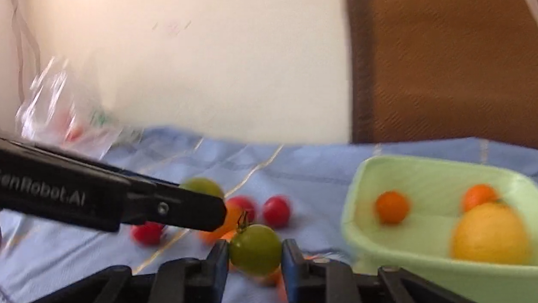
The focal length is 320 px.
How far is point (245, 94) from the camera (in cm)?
52.0
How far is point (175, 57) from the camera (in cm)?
55.0
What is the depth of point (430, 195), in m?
0.278
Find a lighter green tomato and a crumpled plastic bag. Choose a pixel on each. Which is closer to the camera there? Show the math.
Lighter green tomato: at (255, 248), depth: about 14.0 cm
Crumpled plastic bag: at (59, 110), depth: about 47.4 cm
Comparison: 14.0 < 47.4
Closer: lighter green tomato
